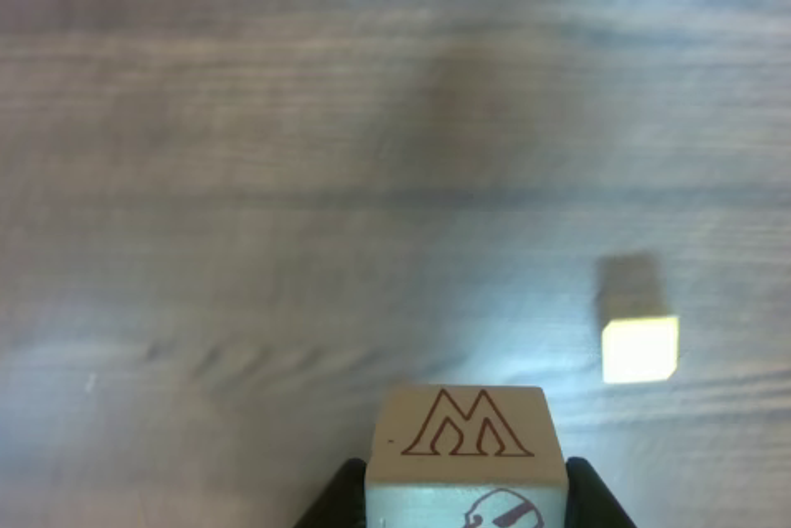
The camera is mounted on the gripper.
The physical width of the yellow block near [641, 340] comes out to 32 mm.
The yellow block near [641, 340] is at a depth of 237 mm.
